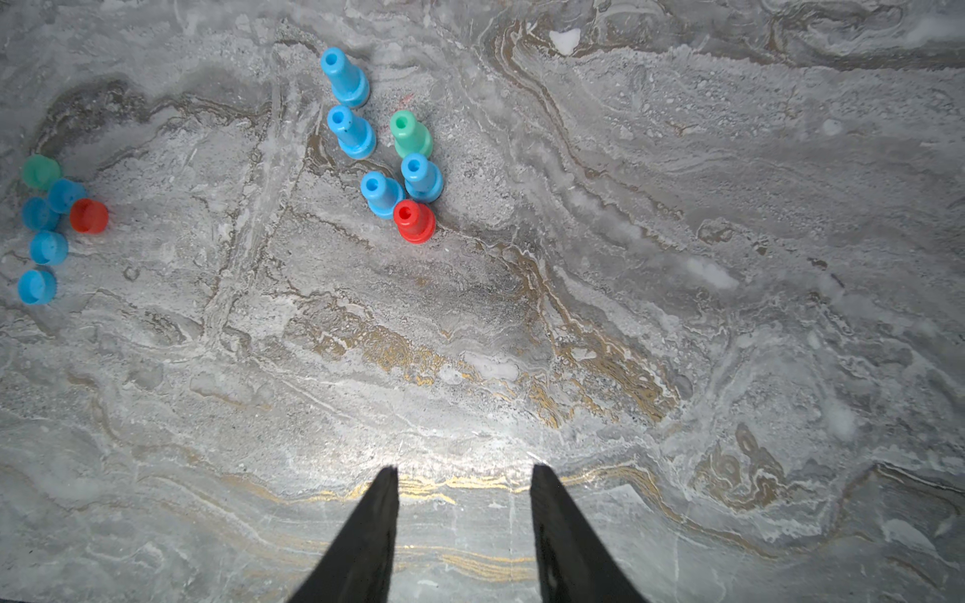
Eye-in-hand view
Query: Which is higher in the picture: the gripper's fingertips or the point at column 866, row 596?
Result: The gripper's fingertips.
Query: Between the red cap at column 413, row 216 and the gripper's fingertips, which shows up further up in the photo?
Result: The red cap at column 413, row 216.
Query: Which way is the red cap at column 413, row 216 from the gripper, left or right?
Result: Left.
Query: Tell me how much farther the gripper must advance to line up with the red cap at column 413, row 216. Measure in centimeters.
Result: About 14.6 centimetres.
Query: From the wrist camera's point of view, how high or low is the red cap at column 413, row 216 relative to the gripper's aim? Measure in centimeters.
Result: 3.4 centimetres up.
